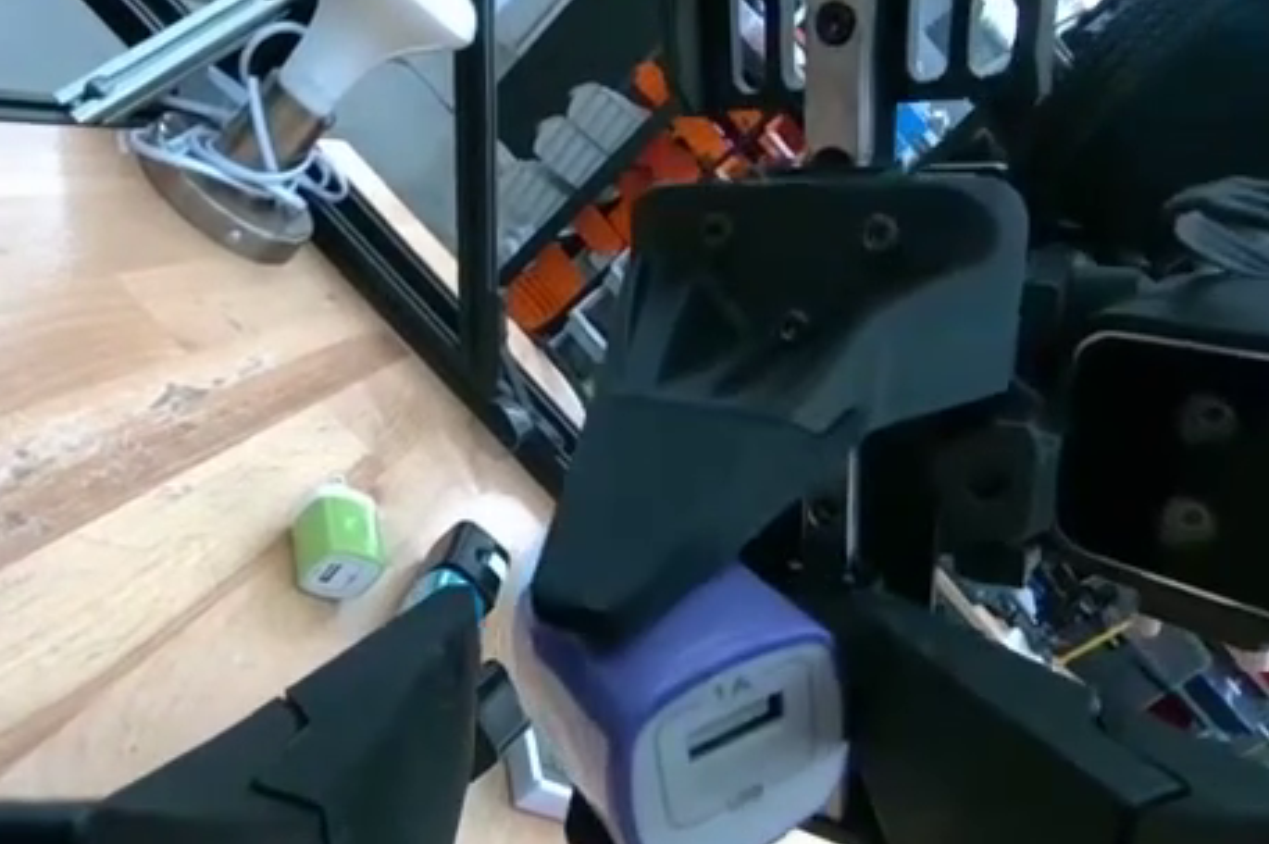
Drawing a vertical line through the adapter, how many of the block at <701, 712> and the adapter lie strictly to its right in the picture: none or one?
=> One.
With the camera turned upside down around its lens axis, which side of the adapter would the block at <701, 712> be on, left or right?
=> Left.
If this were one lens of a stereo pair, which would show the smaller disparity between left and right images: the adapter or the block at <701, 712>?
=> The adapter.
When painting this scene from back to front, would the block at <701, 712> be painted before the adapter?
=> No.
